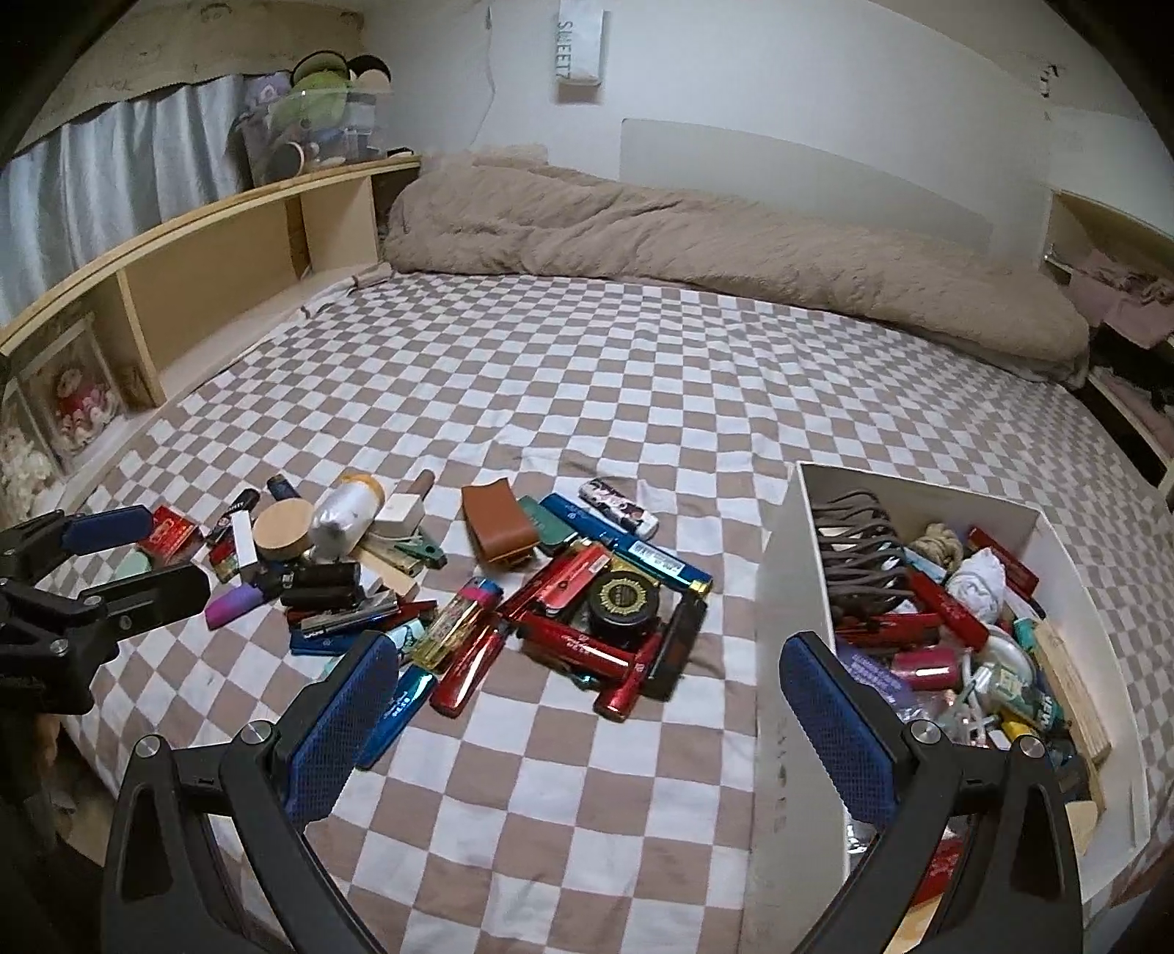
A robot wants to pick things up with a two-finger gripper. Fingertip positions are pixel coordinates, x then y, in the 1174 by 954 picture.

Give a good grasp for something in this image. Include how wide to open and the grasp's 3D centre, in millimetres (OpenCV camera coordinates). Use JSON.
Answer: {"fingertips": [[458, 532], [531, 512]], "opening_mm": 65, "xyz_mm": [-82, 14, 379]}

